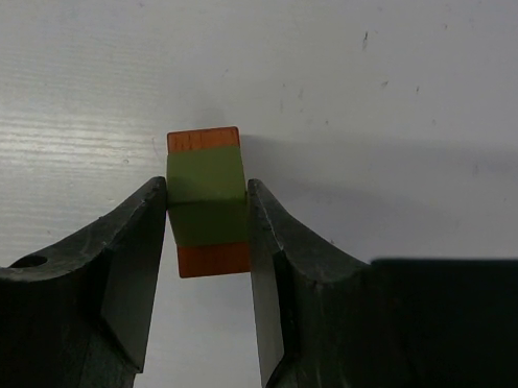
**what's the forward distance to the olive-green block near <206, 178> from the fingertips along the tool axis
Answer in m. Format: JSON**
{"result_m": 0.005}

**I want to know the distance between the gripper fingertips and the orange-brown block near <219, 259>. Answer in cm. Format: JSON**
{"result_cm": 3.4}

